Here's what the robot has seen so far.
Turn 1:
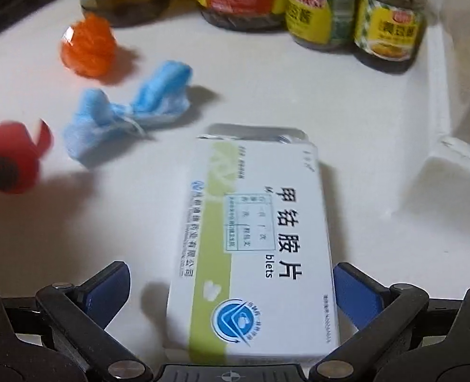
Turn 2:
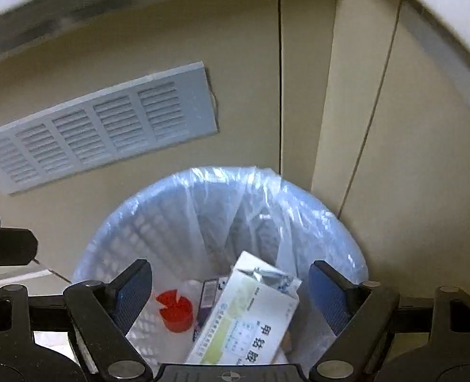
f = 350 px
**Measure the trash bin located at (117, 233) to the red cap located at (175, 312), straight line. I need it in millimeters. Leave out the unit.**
108

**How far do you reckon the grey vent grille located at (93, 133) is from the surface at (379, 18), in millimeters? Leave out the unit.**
234

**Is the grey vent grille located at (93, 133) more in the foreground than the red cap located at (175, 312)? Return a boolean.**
true

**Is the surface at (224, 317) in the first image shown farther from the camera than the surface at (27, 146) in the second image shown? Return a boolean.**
false

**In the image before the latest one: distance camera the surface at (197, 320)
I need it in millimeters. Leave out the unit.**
118

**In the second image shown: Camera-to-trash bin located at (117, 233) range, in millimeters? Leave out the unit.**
311

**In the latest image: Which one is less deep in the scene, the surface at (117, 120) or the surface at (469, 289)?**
surface at (469, 289)

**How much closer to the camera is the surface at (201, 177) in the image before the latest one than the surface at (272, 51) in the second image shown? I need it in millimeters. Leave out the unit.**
96

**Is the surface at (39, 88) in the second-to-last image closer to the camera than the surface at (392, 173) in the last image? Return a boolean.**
false

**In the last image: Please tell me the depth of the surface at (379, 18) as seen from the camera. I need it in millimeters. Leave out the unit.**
184

